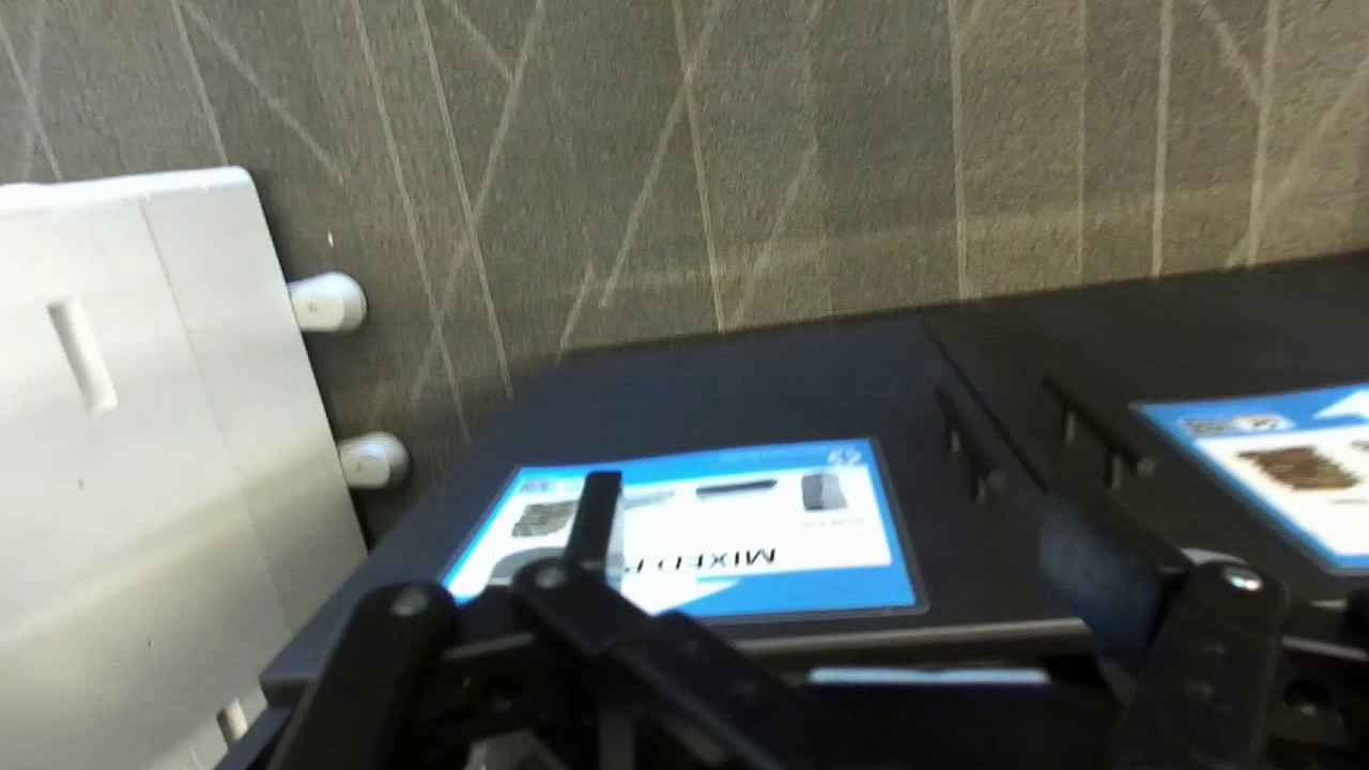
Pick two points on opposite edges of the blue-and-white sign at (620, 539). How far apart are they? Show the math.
Real span ≈ 28.3 cm
Edge pixels: (463, 549), (893, 522)
Apparent span = √((893 - 463)² + (549 - 522)²) = 431 px
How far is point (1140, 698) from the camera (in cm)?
8.4
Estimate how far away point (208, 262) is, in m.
0.901
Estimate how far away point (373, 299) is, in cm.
108.0
